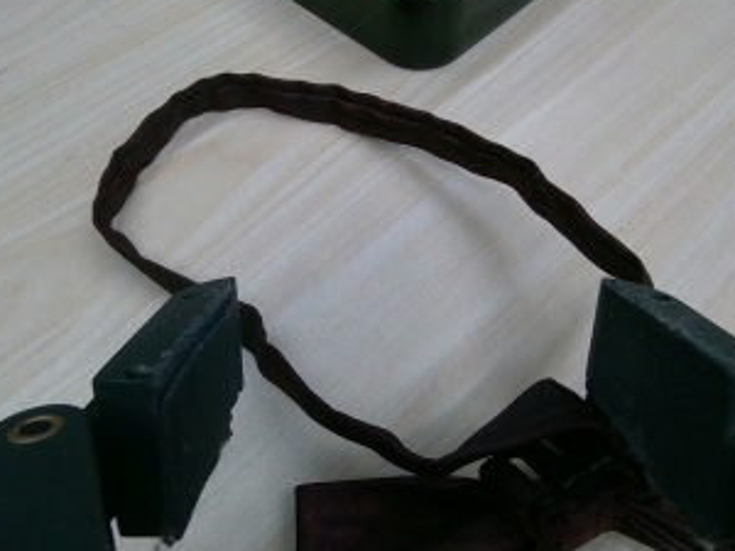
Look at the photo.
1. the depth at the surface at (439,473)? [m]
0.120
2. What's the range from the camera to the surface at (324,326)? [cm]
15.1
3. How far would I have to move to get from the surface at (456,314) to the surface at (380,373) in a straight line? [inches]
1.1
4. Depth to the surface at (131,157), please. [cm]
17.5
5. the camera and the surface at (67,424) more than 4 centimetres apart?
yes
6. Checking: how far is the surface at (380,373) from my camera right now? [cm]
14.5
